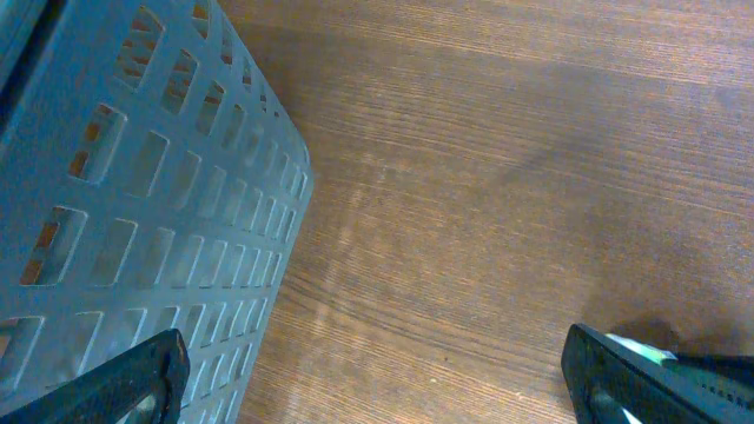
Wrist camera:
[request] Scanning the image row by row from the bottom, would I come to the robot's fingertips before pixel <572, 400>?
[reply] no
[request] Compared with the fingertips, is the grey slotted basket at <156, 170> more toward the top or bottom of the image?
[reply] top
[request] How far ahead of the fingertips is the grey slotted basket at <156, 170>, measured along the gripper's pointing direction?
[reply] 7.8 centimetres
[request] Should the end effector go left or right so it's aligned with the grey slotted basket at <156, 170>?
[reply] left
